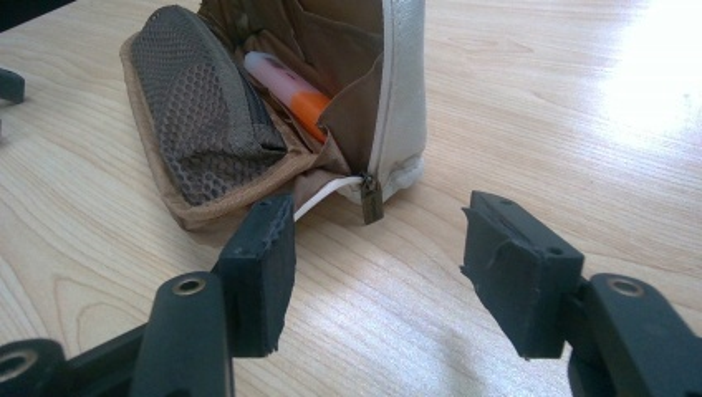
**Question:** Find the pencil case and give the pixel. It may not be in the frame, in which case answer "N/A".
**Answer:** column 206, row 116

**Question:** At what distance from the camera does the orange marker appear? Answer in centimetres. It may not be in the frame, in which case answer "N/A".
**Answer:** 21.3 centimeters.

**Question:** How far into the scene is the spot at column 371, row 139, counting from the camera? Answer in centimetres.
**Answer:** 13.6 centimeters.

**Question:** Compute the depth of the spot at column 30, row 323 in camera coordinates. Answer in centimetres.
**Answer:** 16.0 centimeters.

